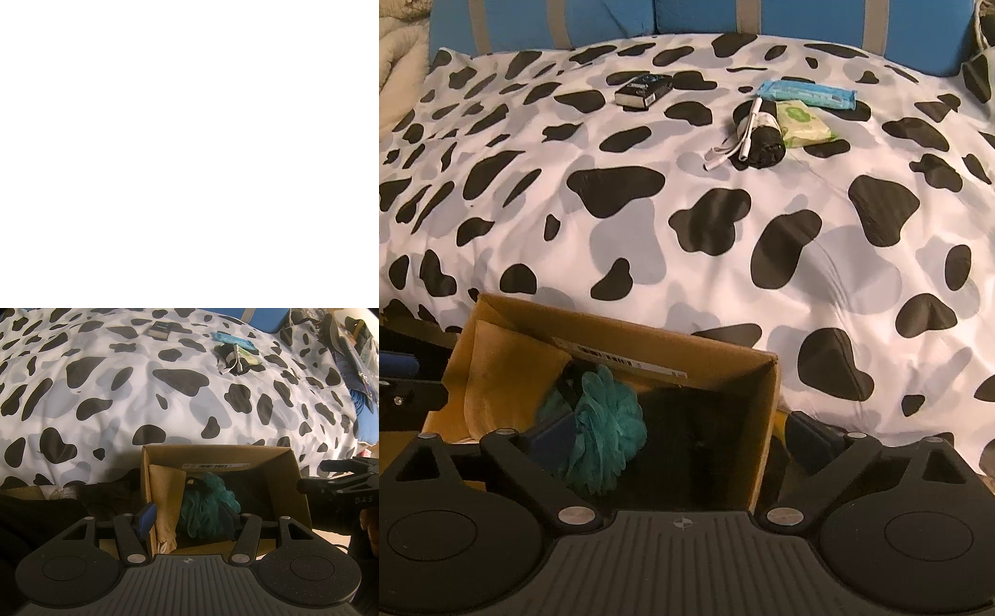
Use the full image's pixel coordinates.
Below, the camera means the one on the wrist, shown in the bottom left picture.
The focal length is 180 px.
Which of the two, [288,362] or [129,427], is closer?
[129,427]

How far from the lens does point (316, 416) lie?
394 millimetres

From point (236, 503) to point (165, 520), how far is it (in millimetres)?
130

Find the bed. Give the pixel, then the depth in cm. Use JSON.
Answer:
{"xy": [118, 402], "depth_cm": 24.6}

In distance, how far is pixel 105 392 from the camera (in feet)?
0.800

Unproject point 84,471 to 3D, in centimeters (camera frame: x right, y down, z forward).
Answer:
(-17.9, 1.0, 26.8)

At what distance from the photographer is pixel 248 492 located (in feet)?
1.101

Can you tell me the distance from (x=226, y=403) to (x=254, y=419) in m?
0.065

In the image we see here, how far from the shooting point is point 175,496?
245mm

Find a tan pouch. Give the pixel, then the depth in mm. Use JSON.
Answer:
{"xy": [165, 494], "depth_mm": 229}

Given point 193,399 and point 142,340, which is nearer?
point 193,399

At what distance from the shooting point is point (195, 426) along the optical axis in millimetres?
281

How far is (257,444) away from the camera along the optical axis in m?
0.328

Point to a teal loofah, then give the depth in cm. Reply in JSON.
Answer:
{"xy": [206, 504], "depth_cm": 27.3}

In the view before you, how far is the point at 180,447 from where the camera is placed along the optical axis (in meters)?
0.234

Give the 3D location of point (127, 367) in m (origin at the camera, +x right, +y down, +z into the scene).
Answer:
(-0.110, -0.177, 0.268)

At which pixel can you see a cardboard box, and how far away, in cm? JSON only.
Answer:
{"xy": [218, 454], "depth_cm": 26.6}

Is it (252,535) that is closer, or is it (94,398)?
(252,535)

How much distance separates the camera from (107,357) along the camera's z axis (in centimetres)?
26.8

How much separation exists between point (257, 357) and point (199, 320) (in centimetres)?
24.0

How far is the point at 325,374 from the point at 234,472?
0.561 meters
